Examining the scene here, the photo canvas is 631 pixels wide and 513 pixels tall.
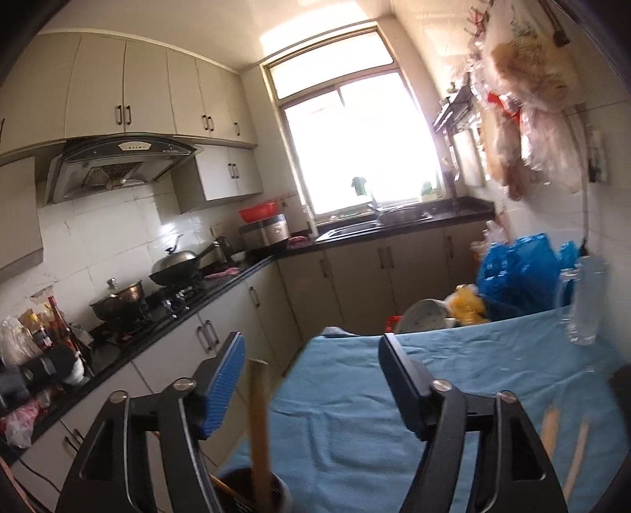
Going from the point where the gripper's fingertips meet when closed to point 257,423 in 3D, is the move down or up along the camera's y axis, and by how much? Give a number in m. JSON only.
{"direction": "down", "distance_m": 0.090}

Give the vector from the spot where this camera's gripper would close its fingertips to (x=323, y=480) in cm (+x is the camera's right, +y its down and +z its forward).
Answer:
(1.5, 22.7, 9.5)

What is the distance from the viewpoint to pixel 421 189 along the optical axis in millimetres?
1652

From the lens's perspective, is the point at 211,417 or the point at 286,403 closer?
the point at 211,417

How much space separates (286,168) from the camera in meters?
1.917

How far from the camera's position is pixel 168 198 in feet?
4.690

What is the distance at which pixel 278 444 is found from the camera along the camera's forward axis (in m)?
0.296

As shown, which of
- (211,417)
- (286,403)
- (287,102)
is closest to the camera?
(211,417)

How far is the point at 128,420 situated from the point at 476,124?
4.774 ft

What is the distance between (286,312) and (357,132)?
1.512 m

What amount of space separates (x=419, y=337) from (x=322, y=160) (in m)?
1.812

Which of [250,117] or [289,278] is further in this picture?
[250,117]

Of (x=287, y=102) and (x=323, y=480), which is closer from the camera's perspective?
(x=323, y=480)

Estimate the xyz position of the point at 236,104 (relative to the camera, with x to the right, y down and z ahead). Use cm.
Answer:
(-63.6, -144.1, 164.3)

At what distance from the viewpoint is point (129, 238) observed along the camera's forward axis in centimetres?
113.4

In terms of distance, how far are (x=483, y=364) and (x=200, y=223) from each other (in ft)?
6.133

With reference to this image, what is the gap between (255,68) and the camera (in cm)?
163.0

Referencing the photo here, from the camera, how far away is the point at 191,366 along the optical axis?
2.875ft

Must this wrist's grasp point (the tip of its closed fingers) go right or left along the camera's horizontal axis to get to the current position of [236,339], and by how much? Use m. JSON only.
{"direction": "left", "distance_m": 0.037}

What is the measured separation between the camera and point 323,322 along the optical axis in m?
1.671

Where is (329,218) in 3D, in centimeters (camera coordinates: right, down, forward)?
(15.9, -46.4, 203.6)

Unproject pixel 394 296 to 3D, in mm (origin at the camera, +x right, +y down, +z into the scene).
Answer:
(511, 146, 1416)

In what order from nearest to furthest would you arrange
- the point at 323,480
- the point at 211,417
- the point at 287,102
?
the point at 211,417 → the point at 323,480 → the point at 287,102

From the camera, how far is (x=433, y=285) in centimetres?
130.0

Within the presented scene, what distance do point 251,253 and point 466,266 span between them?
4.684 feet

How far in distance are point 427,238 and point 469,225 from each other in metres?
0.260

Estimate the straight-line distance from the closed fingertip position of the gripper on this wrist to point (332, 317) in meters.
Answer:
1.533
